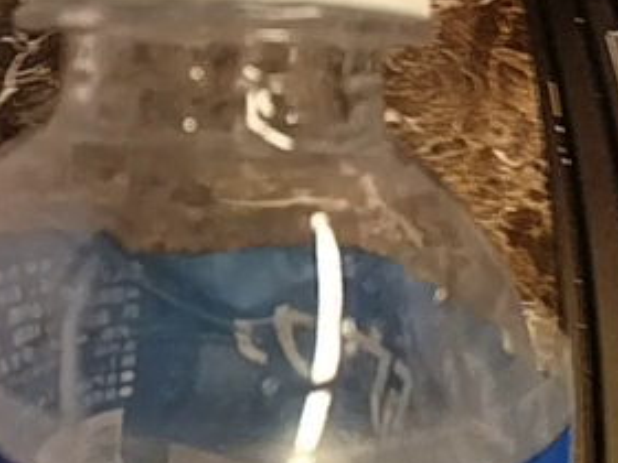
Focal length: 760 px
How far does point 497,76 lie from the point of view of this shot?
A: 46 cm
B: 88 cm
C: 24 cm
A

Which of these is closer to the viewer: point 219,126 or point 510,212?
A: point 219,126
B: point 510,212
A

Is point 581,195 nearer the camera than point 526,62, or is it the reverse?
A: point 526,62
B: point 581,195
B

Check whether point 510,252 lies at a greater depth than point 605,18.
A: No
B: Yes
A

